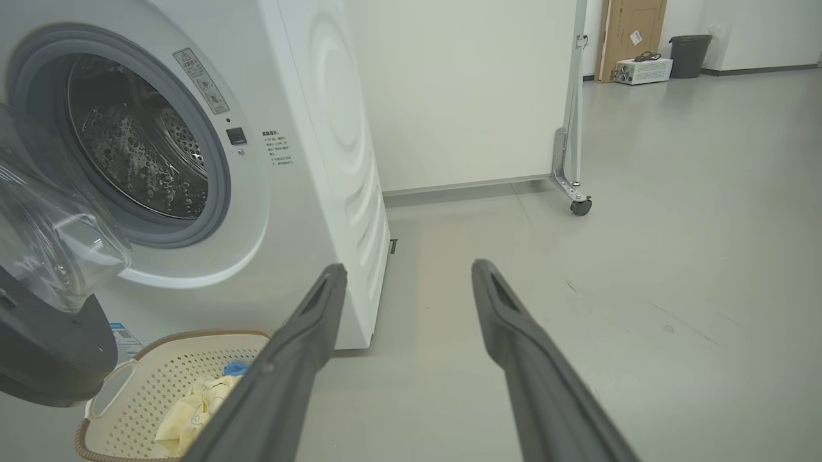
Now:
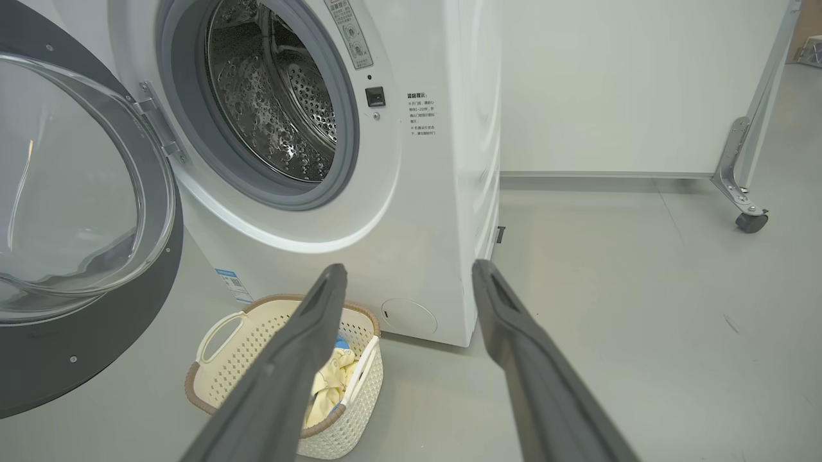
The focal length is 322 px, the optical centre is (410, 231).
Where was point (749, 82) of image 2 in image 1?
[561, 101]
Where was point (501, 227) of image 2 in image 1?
[393, 240]
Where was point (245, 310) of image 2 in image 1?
[136, 357]
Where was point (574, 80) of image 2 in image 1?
[433, 109]
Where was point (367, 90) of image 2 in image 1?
[228, 130]
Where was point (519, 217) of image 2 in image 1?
[408, 229]
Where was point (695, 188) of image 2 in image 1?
[543, 187]
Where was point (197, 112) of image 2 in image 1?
[61, 163]
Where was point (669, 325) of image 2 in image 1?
[526, 295]
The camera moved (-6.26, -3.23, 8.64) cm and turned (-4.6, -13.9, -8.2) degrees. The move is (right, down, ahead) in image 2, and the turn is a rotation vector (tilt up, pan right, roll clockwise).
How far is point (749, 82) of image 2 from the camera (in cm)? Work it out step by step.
In image 1: (561, 101)
Lens distortion: too large to triangulate
Depth ~ 72.9 cm
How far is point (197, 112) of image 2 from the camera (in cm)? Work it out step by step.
In image 1: (61, 163)
Lens distortion: too large to triangulate
Depth ~ 50.6 cm
